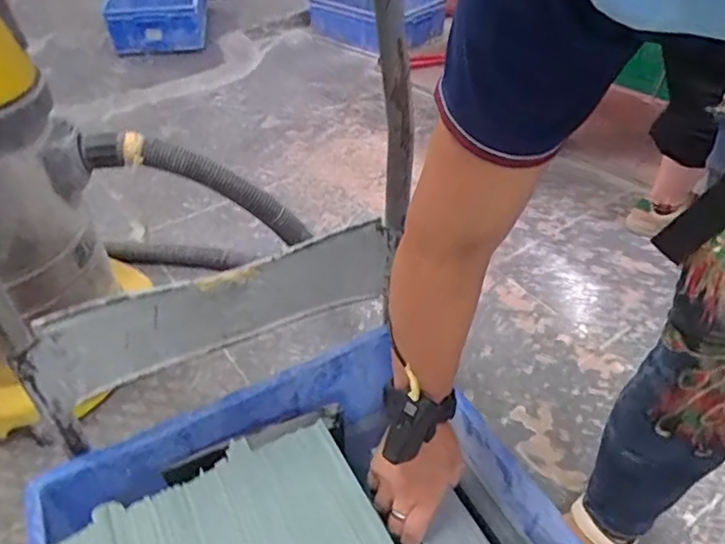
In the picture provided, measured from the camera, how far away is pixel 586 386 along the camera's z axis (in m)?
1.114

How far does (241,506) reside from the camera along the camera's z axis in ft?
1.903

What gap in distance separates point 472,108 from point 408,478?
1.236 feet

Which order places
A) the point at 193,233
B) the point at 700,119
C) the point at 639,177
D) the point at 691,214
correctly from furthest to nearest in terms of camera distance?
the point at 639,177, the point at 193,233, the point at 700,119, the point at 691,214

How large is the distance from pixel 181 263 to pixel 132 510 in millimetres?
846

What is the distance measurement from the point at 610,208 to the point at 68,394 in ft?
4.563

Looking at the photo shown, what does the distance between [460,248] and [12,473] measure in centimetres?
94.5

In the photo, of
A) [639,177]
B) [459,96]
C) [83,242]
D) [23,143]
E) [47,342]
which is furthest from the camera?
[639,177]

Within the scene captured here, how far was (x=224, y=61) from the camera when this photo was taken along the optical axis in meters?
2.236

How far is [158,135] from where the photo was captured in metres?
1.774

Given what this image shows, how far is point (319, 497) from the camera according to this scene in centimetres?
58.9

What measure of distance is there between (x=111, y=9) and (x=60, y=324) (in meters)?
2.027

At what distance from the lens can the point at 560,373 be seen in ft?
3.708

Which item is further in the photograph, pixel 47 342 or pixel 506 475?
pixel 506 475

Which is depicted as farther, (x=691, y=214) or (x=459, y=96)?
(x=691, y=214)

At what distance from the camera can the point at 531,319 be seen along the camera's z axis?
1238mm

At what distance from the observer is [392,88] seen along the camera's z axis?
0.575 metres

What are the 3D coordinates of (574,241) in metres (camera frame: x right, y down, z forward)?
(0.523, -0.076, 1.444)

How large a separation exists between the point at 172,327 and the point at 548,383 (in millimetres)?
742

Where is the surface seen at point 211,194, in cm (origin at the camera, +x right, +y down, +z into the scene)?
(-40.8, -20.9, 157.8)

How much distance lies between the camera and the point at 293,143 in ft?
6.086

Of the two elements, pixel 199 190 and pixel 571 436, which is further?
pixel 199 190

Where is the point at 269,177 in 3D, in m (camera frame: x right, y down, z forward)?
(-0.265, -0.269, 1.667)
